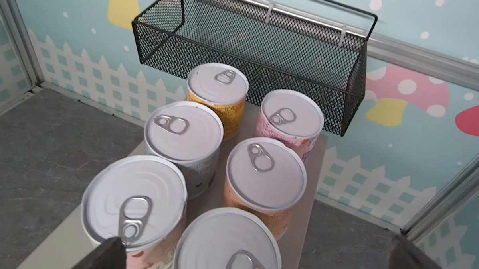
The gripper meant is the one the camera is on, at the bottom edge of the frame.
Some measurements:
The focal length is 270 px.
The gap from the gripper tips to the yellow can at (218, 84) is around 24 centimetres.
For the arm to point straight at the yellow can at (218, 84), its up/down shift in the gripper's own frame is 4 centimetres down.
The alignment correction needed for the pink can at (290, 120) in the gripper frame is 4 centimetres right and 6 centimetres down.
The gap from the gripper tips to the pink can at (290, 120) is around 21 centimetres.
